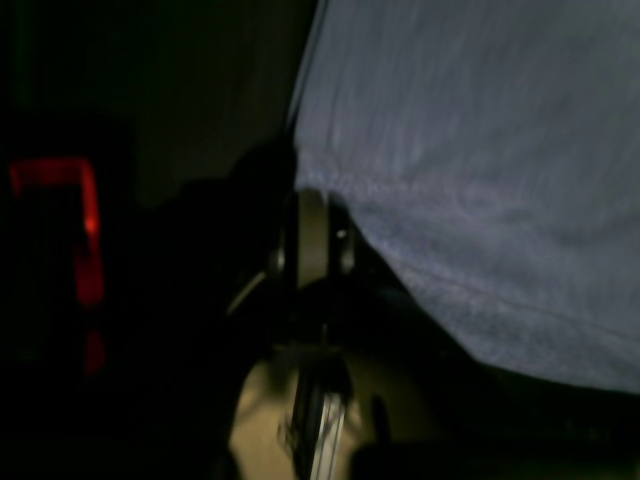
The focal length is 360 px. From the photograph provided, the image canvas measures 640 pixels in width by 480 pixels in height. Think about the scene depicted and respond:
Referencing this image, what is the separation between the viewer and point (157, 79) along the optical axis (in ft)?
0.509

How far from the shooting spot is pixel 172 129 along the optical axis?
160 mm

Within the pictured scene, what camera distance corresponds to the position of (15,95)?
15.1 centimetres

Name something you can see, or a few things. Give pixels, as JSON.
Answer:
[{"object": "cloth", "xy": [506, 166]}]

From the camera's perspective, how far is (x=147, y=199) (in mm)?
163

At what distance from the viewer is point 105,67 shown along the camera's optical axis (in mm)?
152

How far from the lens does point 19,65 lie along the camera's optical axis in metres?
0.150

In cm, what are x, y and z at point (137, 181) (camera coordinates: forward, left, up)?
(16.2, 8.3, 2.7)

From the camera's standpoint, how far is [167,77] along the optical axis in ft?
0.510

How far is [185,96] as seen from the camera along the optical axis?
158 millimetres
